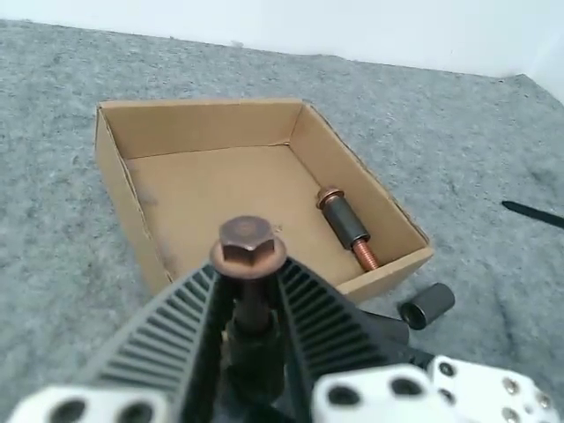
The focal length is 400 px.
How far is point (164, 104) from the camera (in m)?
0.240
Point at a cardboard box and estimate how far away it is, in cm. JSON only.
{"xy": [200, 129], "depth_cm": 26.8}
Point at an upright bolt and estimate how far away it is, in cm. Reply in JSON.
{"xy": [248, 245], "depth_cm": 10.1}
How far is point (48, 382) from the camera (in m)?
0.164
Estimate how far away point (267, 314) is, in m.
0.117
